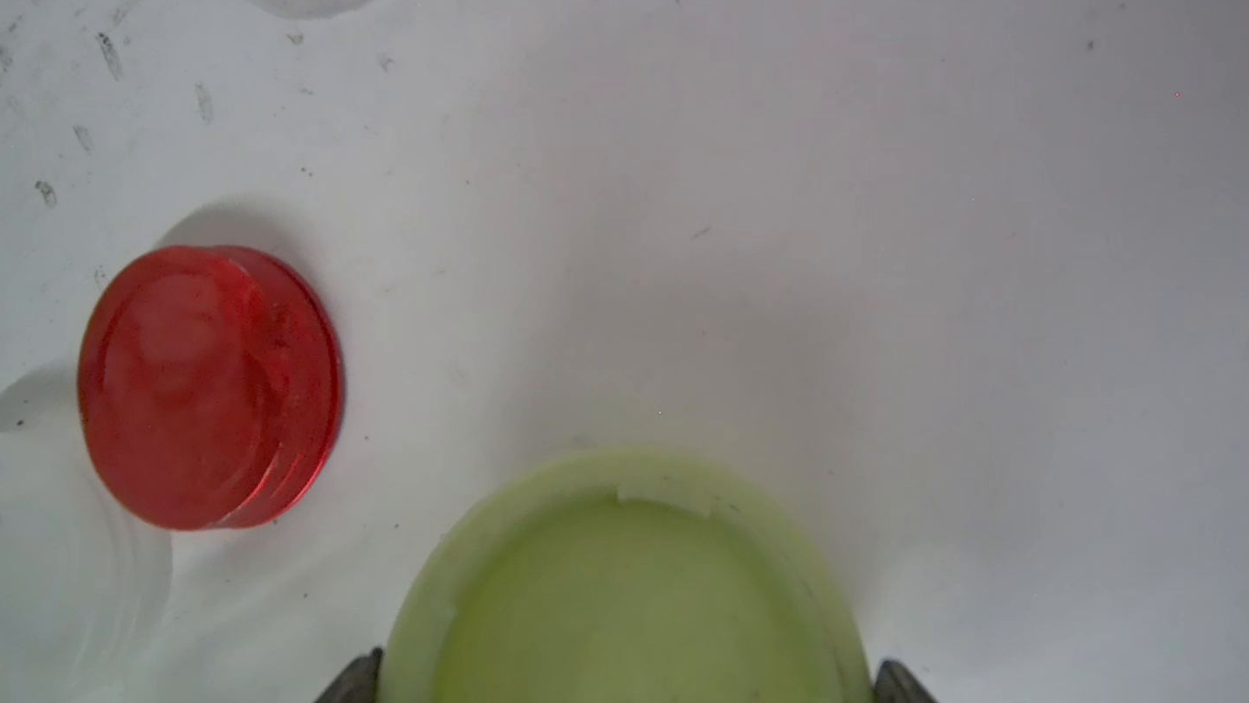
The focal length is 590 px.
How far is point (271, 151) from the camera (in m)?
0.147
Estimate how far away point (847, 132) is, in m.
0.123
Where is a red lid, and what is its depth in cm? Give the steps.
Pixel: (209, 356)
Opposite edges: (78, 393), (343, 380)
Span in pixels = √((343 - 78)² + (393 - 380)²) = 265 px
True span ≈ 6.3 cm
Distance = focal length · true span / span in pixels = 590 · 6.3 / 265 = 14.0 cm
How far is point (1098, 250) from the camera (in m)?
0.114
